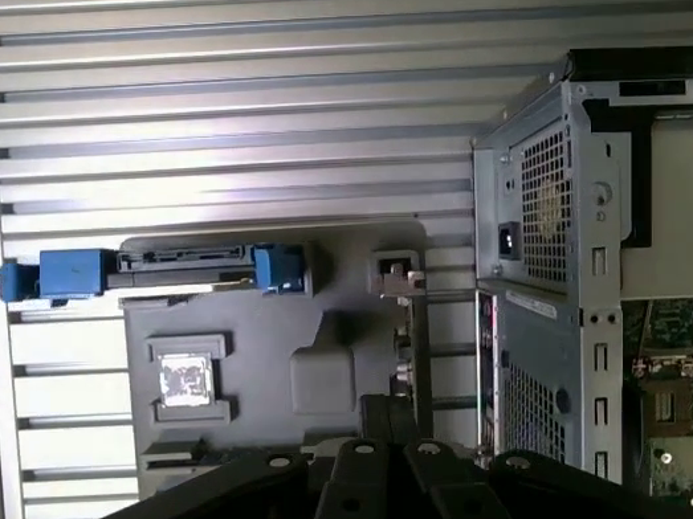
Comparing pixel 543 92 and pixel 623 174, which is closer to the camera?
pixel 623 174

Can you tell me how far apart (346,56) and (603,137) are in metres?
0.218

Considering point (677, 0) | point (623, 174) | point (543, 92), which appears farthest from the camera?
point (677, 0)

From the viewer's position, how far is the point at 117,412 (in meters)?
0.381

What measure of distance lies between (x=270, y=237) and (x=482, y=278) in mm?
152

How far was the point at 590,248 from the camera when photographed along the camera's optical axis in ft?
0.672

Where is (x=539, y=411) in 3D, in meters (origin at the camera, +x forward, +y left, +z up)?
(0.253, -0.095, -0.074)

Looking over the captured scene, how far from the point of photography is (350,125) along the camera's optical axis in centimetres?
37.4

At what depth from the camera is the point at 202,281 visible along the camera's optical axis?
0.224 metres

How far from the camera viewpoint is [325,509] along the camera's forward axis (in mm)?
87

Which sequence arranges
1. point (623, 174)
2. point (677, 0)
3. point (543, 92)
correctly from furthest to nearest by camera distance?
point (677, 0) → point (543, 92) → point (623, 174)

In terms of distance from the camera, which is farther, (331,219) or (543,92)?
(331,219)

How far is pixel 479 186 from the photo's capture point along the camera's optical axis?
14.43 inches

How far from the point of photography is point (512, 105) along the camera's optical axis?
0.909ft

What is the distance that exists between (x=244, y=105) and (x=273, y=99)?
0.83 inches

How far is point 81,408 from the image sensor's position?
381 millimetres

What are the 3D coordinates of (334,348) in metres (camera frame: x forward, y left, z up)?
(0.239, 0.005, -0.041)

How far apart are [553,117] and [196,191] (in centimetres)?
24.2

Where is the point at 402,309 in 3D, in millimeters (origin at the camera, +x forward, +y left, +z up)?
(370, -39, -35)

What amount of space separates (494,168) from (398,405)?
24.5 centimetres

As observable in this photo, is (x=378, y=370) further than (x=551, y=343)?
Yes

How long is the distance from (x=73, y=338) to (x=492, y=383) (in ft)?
0.978

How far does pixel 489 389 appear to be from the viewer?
1.130 feet
